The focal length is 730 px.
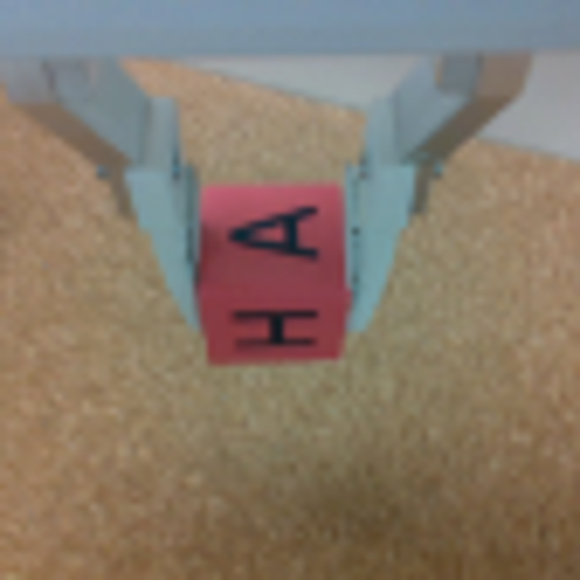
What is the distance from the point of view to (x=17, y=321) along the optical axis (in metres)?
0.35

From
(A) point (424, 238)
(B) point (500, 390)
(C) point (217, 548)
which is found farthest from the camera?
(A) point (424, 238)

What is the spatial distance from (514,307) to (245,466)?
15.7 centimetres

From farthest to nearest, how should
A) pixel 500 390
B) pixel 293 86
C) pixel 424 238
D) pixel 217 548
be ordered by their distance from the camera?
pixel 293 86 > pixel 424 238 > pixel 500 390 > pixel 217 548

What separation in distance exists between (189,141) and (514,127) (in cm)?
19.1

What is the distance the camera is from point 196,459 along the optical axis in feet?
1.03

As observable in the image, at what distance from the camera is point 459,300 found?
0.37 metres

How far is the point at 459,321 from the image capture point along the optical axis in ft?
1.18

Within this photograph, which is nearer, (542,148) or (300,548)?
(300,548)

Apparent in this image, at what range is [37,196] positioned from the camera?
1.270 feet

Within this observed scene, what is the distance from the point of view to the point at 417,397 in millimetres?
336

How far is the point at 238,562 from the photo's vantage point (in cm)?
29.3

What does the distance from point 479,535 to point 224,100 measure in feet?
0.92

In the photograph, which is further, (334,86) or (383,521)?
(334,86)

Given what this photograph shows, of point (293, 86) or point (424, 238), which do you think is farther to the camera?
point (293, 86)

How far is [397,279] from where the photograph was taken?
372mm

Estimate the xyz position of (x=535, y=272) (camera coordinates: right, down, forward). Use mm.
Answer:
(124, -10, 380)

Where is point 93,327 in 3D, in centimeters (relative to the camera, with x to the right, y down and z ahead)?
(-9.7, 1.8, 34.6)

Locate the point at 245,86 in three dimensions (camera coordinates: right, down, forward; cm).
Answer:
(-3.2, -12.5, 44.3)

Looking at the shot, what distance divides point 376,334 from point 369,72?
0.595ft

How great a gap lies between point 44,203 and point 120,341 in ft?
0.31

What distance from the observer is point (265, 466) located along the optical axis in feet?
1.03

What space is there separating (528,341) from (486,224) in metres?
0.07
